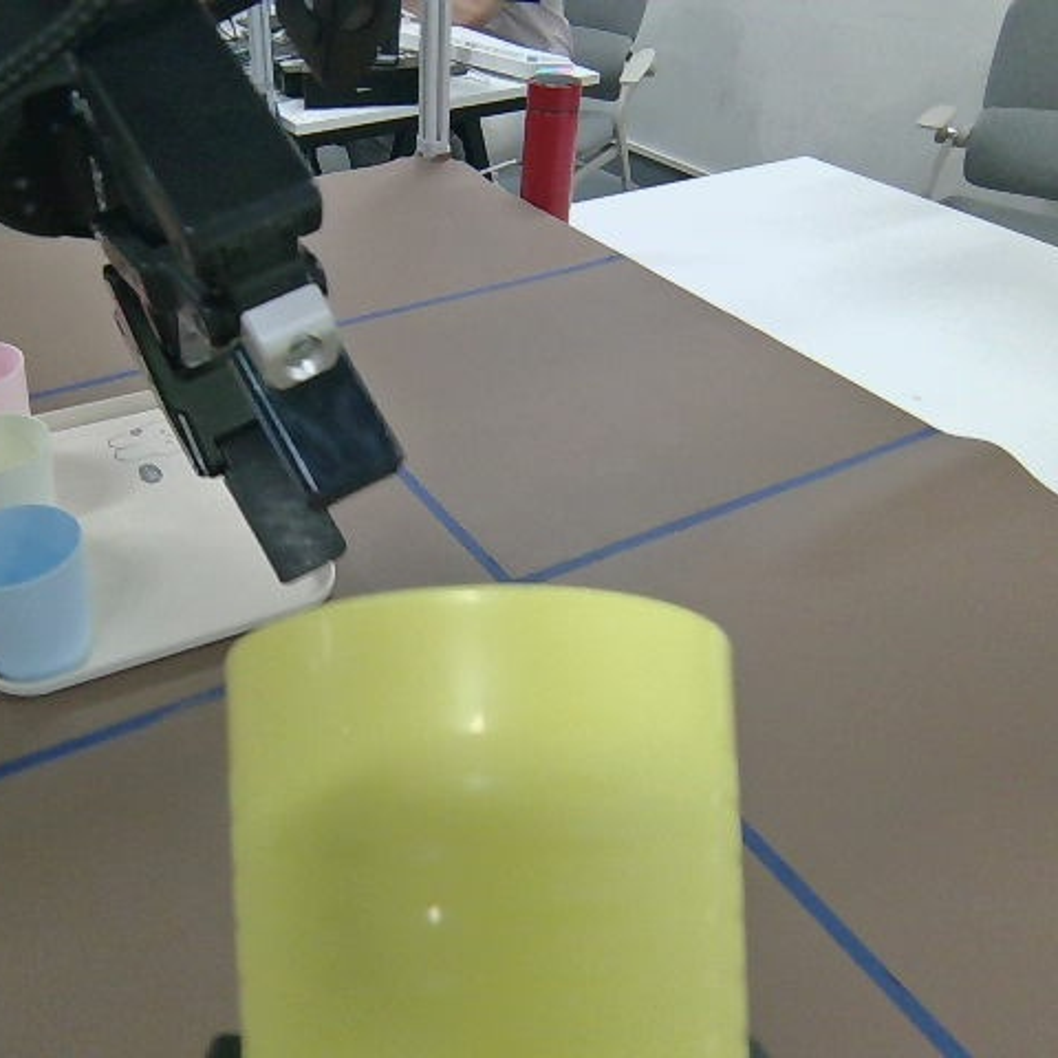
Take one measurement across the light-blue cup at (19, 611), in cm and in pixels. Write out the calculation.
True size: about 10.2 cm
Edge pixels: (4, 507), (29, 680)
Size in pixels = sqrt((29 - 4)^2 + (680 - 507)^2) = 175 px
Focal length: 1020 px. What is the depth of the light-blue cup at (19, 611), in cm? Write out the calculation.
Depth = focal length * true size / size in pixels = 1020 * 10.2 / 175 = 59.5 cm
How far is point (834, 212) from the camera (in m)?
1.468
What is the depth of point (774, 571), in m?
0.670
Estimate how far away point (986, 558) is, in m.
0.677
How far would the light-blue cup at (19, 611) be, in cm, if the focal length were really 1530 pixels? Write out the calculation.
Depth = focal length * true size / size in pixels = 1530 * 10.2 / 175 = 89.2 cm
